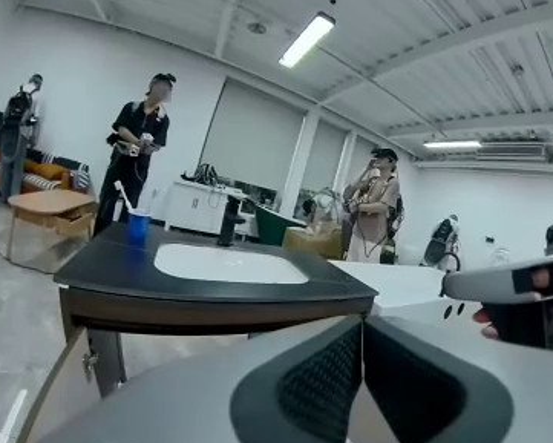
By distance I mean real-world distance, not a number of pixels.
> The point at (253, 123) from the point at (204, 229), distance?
It comes to 6.6 feet.
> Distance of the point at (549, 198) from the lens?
7.0 feet from the camera.
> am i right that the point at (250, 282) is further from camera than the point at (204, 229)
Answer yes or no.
No.
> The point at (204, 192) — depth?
11.1 feet.
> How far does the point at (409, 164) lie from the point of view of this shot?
The camera is 15.2 feet from the point at (409, 164).
